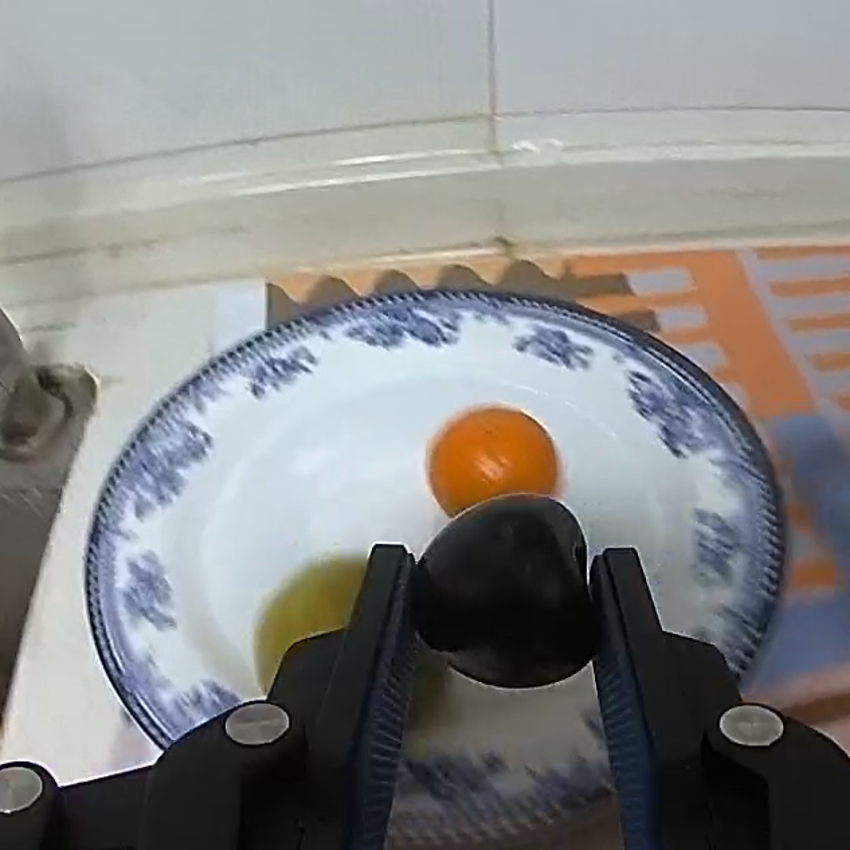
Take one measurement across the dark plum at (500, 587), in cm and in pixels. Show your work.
Actual span ≈ 2.7 cm
Endpoints: (486, 502), (517, 689)
Apparent span = √((517 - 486)² + (689 - 502)²) = 190 px
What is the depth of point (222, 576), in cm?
23.8
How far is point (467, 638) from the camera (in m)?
0.107
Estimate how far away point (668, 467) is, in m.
0.265
